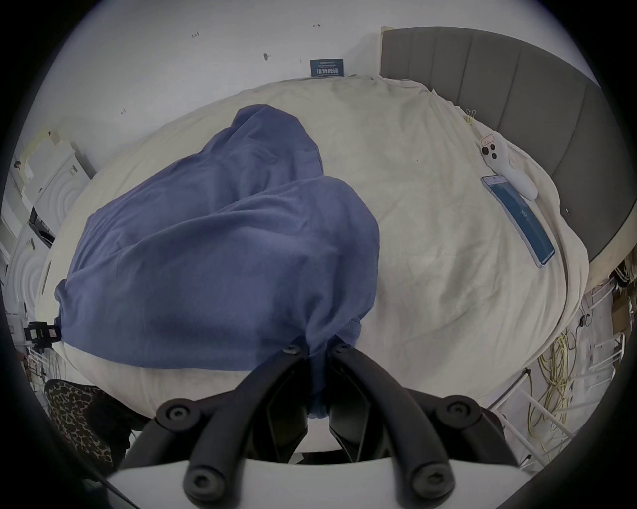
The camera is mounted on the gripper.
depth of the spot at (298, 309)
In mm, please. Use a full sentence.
Measured from the camera, the spot at (298, 309) is 126 millimetres away.

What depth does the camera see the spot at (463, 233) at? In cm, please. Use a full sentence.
The range from the camera to the spot at (463, 233) is 15.0 centimetres.

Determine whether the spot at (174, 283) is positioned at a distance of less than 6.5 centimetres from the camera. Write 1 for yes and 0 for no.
0

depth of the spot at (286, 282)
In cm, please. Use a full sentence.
The range from the camera to the spot at (286, 282) is 13.5 centimetres.

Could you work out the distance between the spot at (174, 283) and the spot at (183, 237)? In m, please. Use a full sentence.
The straight-line distance between the spot at (174, 283) and the spot at (183, 237) is 0.046 metres.

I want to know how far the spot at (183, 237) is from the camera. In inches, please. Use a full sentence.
The distance from the camera to the spot at (183, 237) is 6.0 inches.

